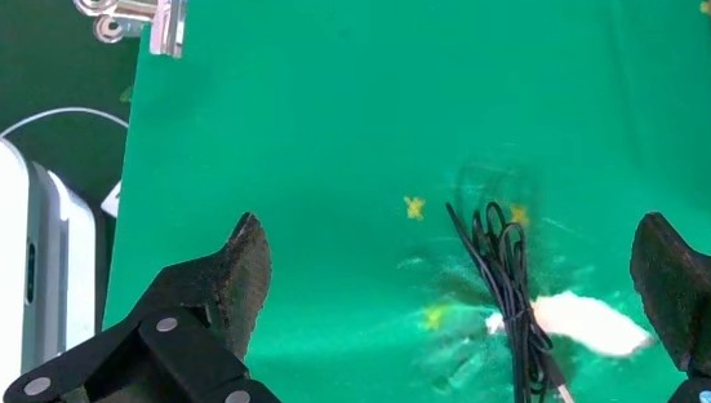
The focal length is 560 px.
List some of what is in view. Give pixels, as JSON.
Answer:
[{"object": "thin black wire", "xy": [512, 297]}]

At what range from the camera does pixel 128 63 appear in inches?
14.81

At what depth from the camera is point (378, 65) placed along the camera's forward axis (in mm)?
381

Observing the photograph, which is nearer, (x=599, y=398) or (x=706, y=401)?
(x=706, y=401)

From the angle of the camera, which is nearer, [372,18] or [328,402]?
[328,402]

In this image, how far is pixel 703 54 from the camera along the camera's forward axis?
0.40 metres

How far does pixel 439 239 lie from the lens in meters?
0.35

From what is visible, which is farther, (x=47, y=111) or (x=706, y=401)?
(x=47, y=111)

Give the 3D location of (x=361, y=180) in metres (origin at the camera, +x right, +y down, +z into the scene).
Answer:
(0.005, -0.013, 0.357)

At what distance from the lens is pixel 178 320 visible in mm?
104

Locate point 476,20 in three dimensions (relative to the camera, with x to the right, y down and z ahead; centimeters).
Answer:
(8.7, -13.0, 39.6)

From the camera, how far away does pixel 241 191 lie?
0.35 m

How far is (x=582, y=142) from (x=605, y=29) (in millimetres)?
98

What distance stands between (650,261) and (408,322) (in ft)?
0.70

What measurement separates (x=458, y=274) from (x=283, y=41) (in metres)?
0.19

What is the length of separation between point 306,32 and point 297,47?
0.51 inches

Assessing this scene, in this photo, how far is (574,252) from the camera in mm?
350

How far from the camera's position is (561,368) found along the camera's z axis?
328mm
